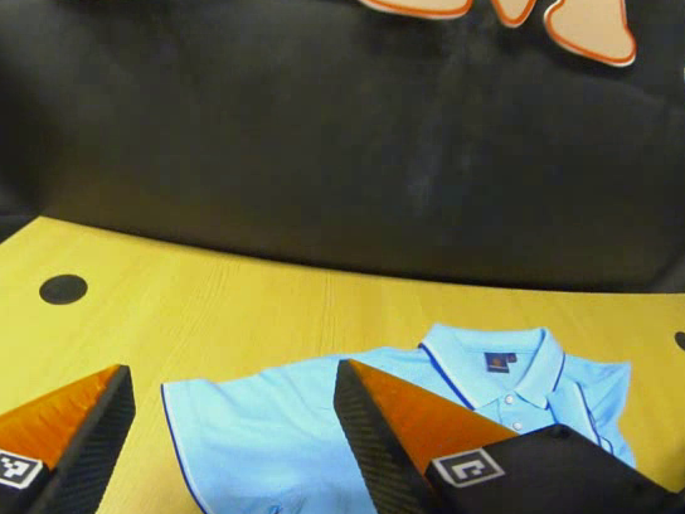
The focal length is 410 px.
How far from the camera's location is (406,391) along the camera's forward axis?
0.441ft

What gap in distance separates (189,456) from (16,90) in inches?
17.31

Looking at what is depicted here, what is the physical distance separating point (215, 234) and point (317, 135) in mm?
175

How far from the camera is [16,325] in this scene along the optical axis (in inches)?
10.93

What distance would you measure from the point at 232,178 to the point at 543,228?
1.193ft

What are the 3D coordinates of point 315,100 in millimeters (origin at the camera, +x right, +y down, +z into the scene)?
(-20, -159, 336)

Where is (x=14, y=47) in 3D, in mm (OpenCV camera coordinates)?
(-331, -244, 257)

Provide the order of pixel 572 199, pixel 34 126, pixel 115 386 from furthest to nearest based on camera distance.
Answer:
pixel 572 199, pixel 34 126, pixel 115 386

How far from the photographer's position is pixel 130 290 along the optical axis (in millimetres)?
366

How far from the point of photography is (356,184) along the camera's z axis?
1.303 ft

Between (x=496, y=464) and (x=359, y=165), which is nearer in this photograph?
(x=496, y=464)

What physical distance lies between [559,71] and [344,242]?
31.4cm

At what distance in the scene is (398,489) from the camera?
0.277ft

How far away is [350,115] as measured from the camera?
0.348 metres

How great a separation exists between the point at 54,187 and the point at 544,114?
1.831 feet

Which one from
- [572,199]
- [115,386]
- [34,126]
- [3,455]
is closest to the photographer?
[3,455]

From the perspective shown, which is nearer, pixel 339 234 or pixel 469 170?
pixel 469 170

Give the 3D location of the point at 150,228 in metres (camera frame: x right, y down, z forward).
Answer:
(-0.222, -0.034, 0.428)

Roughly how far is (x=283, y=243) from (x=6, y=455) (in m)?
0.393

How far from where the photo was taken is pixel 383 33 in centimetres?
29.8

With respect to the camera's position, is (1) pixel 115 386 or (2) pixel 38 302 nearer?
(1) pixel 115 386

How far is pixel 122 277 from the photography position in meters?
0.379

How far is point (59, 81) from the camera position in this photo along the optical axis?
29.3 centimetres
